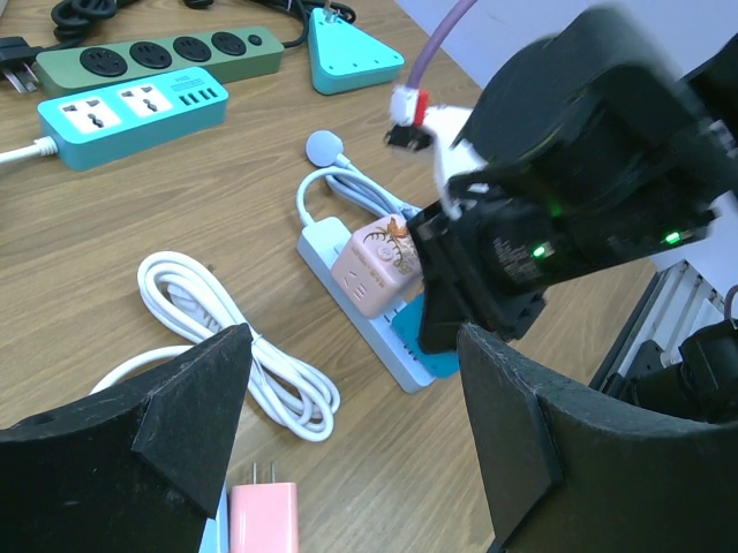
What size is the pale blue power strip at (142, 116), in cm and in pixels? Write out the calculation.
True span ≈ 15.5 cm
Edge pixels: (53, 138), (227, 97)
Span in pixels = √((227 - 53)² + (138 - 97)²) = 179 px
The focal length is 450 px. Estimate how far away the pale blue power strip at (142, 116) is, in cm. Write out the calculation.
Distance from the camera = focal length × true span / span in pixels = 450 × 15.5 / 179 = 39.0 cm
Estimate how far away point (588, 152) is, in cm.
17.6
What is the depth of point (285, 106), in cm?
51.4
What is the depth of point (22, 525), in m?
0.06
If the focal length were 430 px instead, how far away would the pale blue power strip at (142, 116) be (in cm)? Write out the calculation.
Distance from the camera = focal length × true span / span in pixels = 430 × 15.5 / 179 = 37.2 cm
